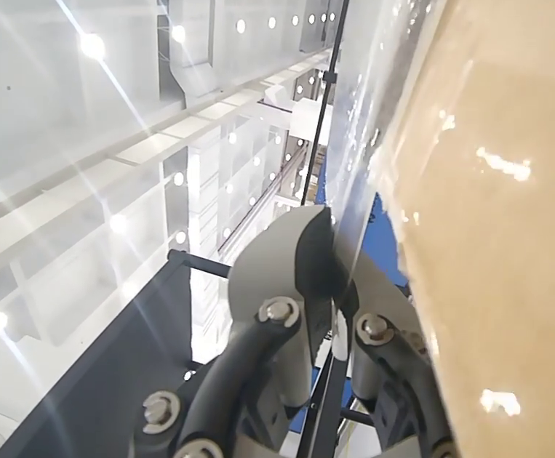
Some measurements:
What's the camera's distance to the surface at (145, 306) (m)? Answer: 0.591 m
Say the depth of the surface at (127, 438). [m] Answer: 0.644 m
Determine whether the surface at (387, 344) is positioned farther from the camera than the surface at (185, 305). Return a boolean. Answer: False
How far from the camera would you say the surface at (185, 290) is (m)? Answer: 0.725 m
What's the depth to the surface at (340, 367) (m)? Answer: 0.515 m
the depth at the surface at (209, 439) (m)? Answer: 0.067 m
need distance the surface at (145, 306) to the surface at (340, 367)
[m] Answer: 0.328 m
